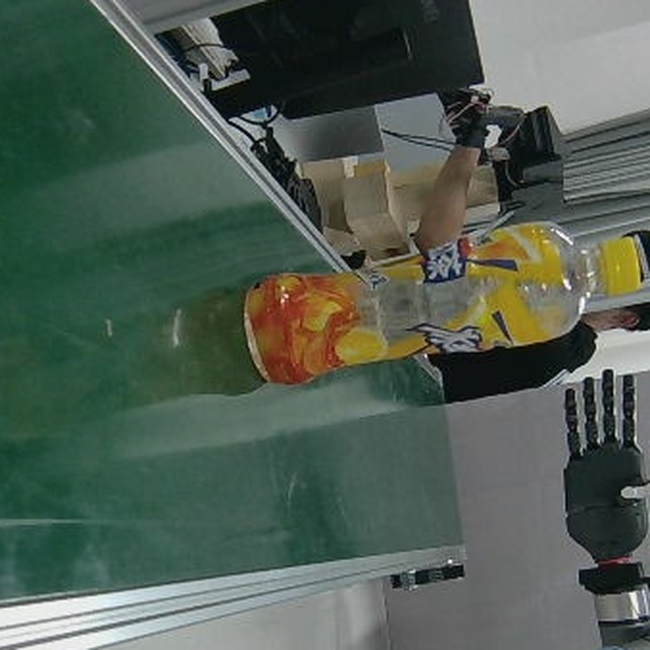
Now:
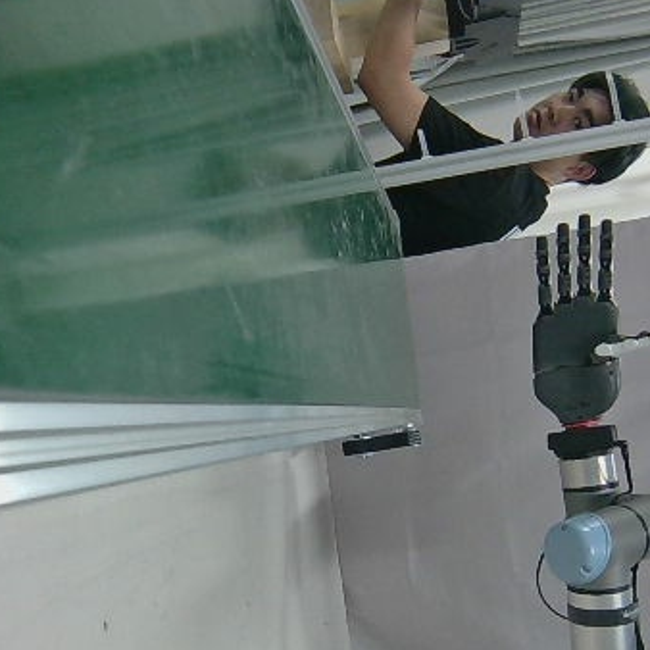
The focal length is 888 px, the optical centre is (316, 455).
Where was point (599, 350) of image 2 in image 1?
[624, 493]
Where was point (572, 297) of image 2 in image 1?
[599, 443]
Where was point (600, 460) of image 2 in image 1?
[631, 595]
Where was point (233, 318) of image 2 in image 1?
[229, 515]
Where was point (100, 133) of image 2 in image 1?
[127, 429]
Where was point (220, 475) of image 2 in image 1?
[270, 608]
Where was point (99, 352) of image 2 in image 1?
[118, 563]
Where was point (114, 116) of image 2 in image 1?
[137, 414]
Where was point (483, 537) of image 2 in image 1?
out of view
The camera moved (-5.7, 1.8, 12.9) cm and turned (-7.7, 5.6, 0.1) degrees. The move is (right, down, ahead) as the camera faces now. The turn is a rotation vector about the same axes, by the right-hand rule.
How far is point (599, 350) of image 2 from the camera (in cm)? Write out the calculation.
In image 1: (624, 493)
Lens distortion: small
With the camera's turn undone = (624, 493) rotated by (7.7, -5.6, -0.1) degrees = (530, 373)
Shift in x = 530 - 599 = -69 px
Pixels from centre = 530 - 316 = 214 px
Depth = (focal length * move right - pixels from centre * move ahead) / shift = (888 * (-5.7) - 214 * 12.9) / (-69) = (-5061.6 - 2760.6) / (-69) = -7822.2 / (-69) = 113.4 cm
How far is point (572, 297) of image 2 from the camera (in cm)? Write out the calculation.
In image 1: (599, 443)
Lens distortion: small
With the camera's turn undone = (599, 443) rotated by (7.7, -5.6, -0.1) degrees = (508, 324)
Shift in x = 508 - 572 = -64 px
Pixels from centre = 508 - 316 = 192 px
Depth = (focal length * move right - pixels from centre * move ahead) / shift = (888 * (-5.7) - 192 * 12.9) / (-64) = (-5061.6 - 2476.8) / (-64) = -7538.4 / (-64) = 117.8 cm
